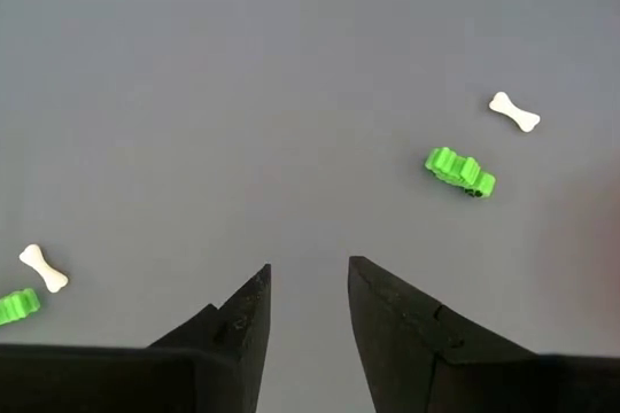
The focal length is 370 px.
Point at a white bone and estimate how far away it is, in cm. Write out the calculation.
Pixel: (514, 111)
Endpoints: (492, 97), (534, 126)
Size in the image = sqrt((534 - 492)**2 + (126 - 97)**2) = 51 px
Physical size ~ 2.6 cm
Distance from the camera = focal length * physical size / size in the image = 370 * 2.6 / 51 = 18.9 cm
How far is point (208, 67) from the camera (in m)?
0.184
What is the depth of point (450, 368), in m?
0.054
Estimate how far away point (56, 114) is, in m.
0.181
